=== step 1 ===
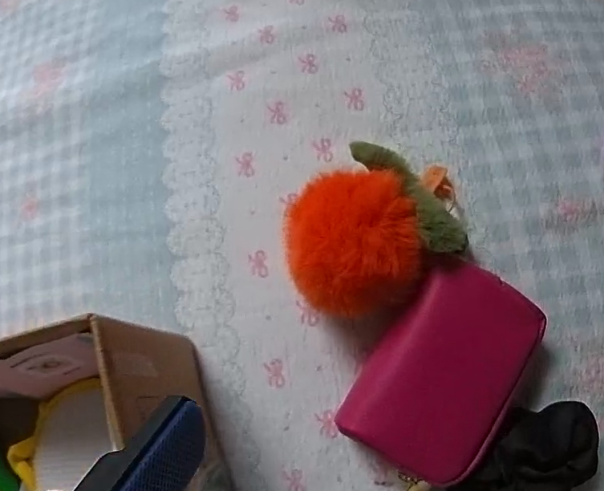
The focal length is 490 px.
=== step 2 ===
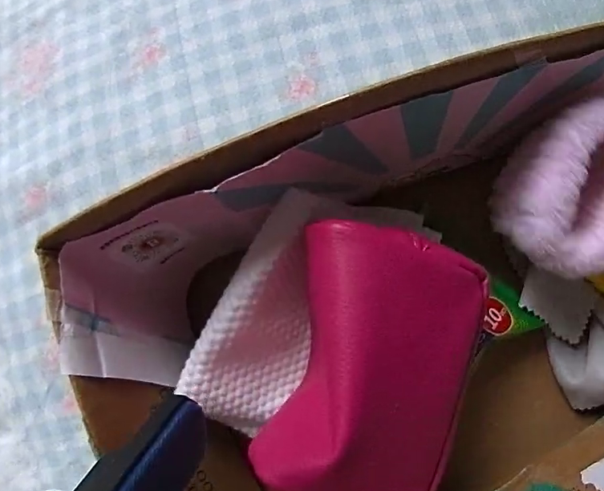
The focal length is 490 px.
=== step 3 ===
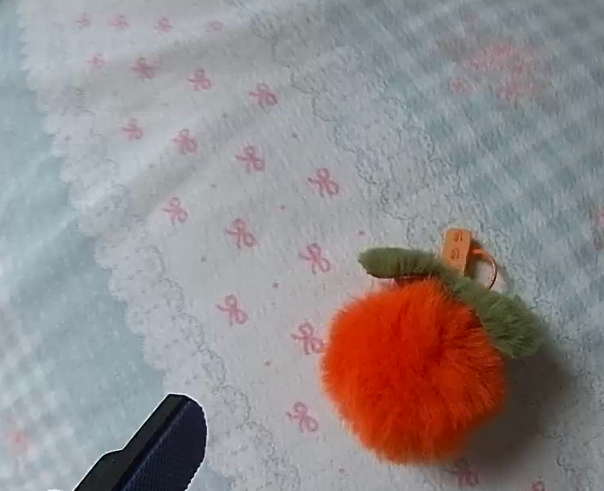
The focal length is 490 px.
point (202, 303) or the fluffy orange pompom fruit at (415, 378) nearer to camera fluffy orange pompom fruit at (415, 378)
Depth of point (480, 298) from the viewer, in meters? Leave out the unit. 0.169
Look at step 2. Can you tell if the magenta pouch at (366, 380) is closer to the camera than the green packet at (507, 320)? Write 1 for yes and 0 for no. 1
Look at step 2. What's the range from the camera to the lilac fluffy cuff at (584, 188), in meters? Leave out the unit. 0.165
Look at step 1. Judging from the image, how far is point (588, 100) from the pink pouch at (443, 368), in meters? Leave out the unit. 0.190
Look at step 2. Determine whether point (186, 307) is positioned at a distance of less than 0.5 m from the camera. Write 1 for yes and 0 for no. 1
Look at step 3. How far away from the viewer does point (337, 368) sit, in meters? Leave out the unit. 0.178
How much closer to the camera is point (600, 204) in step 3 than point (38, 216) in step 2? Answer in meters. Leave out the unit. 0.064
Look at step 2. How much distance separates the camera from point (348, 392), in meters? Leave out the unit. 0.149
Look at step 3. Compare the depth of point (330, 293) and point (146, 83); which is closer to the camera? point (330, 293)
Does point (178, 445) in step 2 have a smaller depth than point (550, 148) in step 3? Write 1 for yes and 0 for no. 1
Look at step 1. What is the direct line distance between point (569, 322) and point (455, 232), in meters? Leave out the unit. 0.089
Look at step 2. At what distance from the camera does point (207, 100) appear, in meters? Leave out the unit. 0.263
